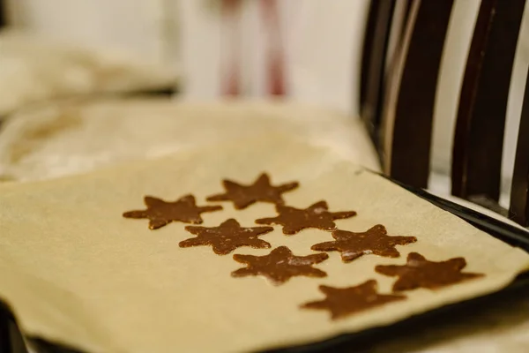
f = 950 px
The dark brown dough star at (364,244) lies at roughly 59 centimeters from the camera.
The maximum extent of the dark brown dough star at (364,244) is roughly 6 centimeters.
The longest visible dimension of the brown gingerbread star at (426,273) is 6 centimeters.
